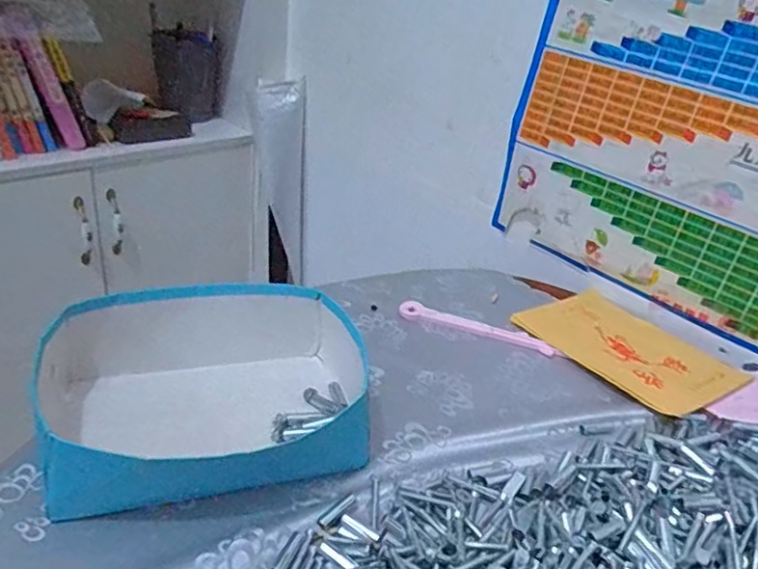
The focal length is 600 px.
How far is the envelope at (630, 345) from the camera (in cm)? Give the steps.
Edge pixels: (510, 317), (752, 380)
Real size ≈ 34.0 cm
Size in the image = sqrt((752 - 510)^2 + (380 - 317)^2) = 250 px
Distance from the camera = focal length * real size / size in the image = 600 * 34.0 / 250 = 81.6 cm
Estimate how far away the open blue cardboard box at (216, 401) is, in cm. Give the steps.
Edge pixels: (34, 416), (367, 362)
Real size ≈ 34.2 cm
Size in the image = sqrt((367 - 34)^2 + (416 - 362)^2) = 337 px
Distance from the camera = focal length * real size / size in the image = 600 * 34.2 / 337 = 60.9 cm
